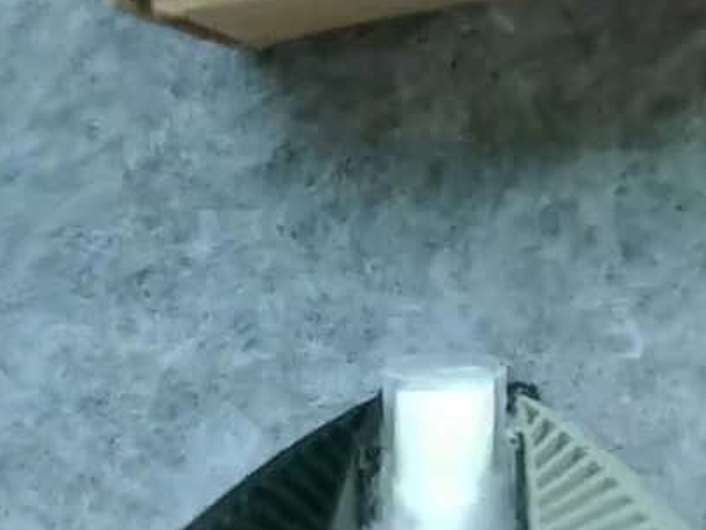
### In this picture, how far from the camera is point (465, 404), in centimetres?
10.9 cm.

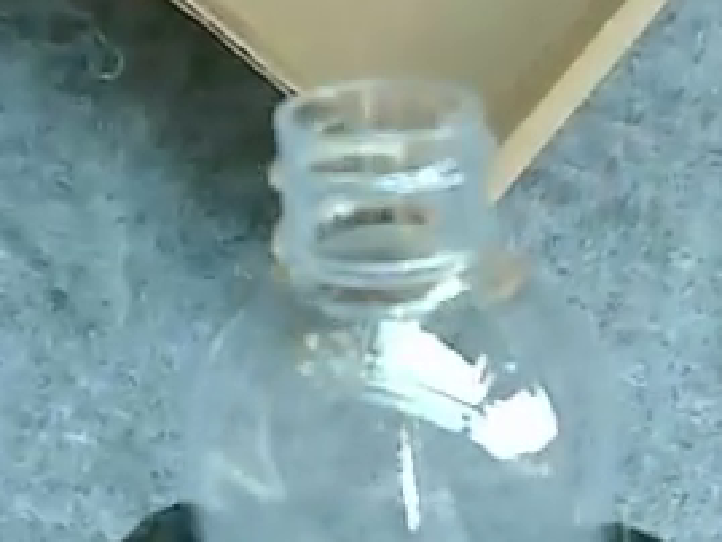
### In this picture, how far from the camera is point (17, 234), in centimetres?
23.8 cm.

